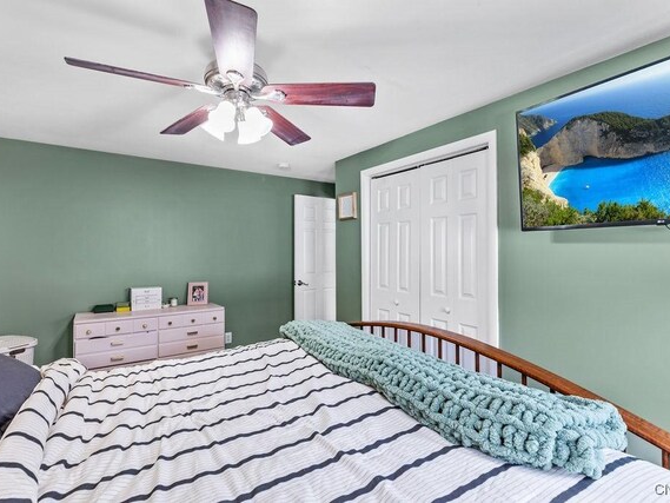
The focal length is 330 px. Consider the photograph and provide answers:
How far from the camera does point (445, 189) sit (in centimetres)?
252

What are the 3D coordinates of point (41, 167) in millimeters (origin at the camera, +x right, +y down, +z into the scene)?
(-2611, -743, 2817)

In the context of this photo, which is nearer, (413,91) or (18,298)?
(413,91)

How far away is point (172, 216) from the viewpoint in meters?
3.45

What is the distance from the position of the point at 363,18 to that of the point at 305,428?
1595mm

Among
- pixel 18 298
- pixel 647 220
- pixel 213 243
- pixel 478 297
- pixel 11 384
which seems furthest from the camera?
pixel 213 243

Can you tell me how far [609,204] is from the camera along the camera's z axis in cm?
161

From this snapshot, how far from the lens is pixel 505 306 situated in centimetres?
213

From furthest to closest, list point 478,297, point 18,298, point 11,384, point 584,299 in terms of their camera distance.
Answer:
point 18,298 → point 478,297 → point 584,299 → point 11,384

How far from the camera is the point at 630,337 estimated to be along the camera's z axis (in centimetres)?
166

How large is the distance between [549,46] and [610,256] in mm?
1080

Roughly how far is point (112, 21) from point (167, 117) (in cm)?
99

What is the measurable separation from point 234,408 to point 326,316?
320 cm

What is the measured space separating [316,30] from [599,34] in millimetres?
1295

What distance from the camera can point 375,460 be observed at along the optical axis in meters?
0.90

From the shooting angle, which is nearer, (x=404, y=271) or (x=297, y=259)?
(x=404, y=271)

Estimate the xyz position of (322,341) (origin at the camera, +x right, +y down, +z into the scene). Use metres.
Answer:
(-0.07, 0.47, 1.72)

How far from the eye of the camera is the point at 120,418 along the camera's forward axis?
1.11 metres

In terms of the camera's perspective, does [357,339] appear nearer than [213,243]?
Yes

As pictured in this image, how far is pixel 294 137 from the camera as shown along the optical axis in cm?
201

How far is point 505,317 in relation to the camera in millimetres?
2130

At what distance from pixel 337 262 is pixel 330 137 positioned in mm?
1337

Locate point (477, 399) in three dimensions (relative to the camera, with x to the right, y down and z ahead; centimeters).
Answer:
(42, 44, 99)
